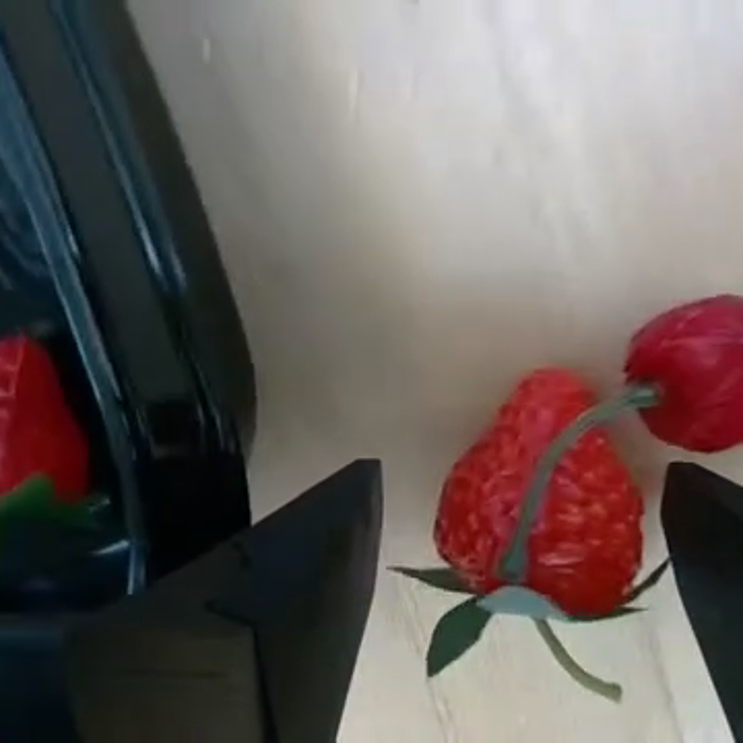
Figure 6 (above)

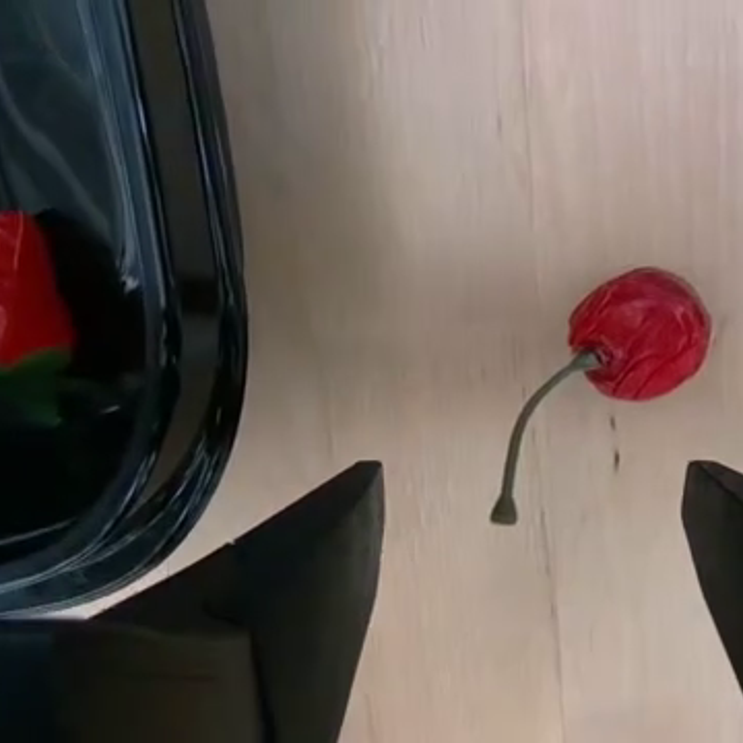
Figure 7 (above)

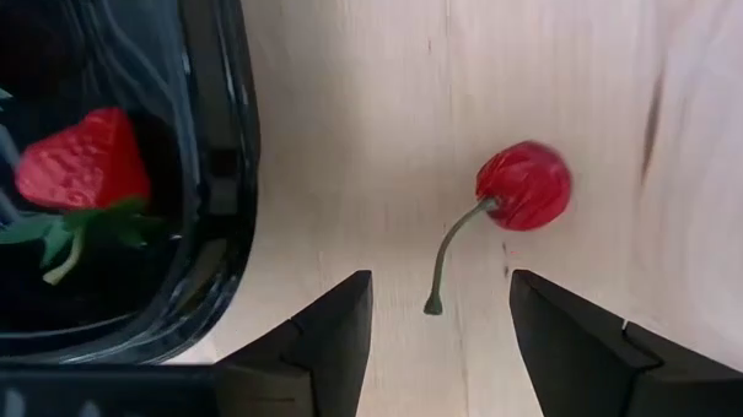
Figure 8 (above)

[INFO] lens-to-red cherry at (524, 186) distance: 10.1 cm.
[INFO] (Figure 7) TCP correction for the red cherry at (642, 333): Right: 2.1 cm, then up: 2.4 cm.
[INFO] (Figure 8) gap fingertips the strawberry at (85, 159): 10.3 cm.
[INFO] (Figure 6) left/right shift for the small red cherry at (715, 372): Right: 2.5 cm.
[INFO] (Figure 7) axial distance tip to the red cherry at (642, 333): 1.2 cm.
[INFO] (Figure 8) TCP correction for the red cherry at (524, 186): Right: 2.3 cm, then up: 2.9 cm.
